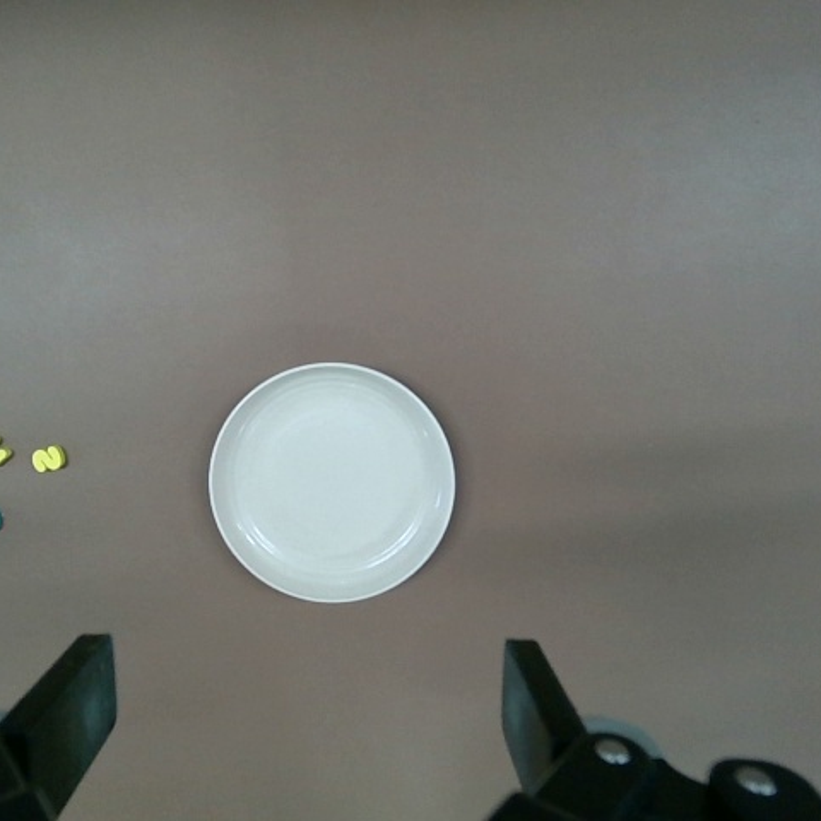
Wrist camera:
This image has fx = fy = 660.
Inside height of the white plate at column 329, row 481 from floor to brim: 0.02 meters
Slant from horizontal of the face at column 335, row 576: 20 deg
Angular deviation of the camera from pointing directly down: 8 deg
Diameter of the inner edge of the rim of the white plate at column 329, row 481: 0.19 meters
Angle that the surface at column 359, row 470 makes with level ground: 0 deg
